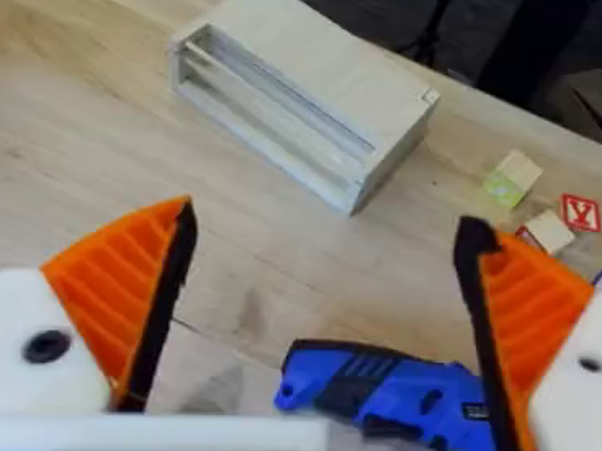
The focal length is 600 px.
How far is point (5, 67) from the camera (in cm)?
47.6
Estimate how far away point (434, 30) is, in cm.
158.6
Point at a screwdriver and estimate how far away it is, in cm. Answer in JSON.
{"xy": [388, 392], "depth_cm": 34.5}
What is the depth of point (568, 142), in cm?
53.8
